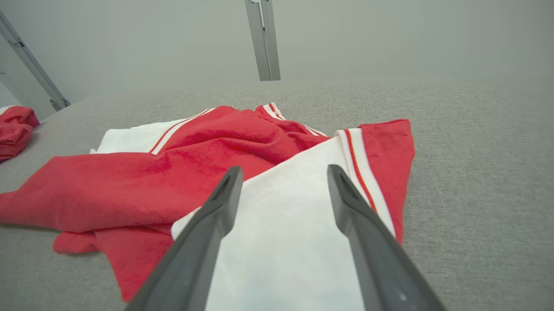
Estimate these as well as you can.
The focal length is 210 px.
How far away from the viewer does the spot at pixel x=59, y=81 sit? Reply in plain English.

By my estimate, the spot at pixel x=59, y=81 is 897mm from the camera.

How far away from the viewer does the spot at pixel x=481, y=136 sit? Reply in plain English.

By my estimate, the spot at pixel x=481, y=136 is 210mm from the camera.

How far away from the viewer does the spot at pixel x=201, y=251 sit? Reply in plain English.

By my estimate, the spot at pixel x=201, y=251 is 67mm from the camera.

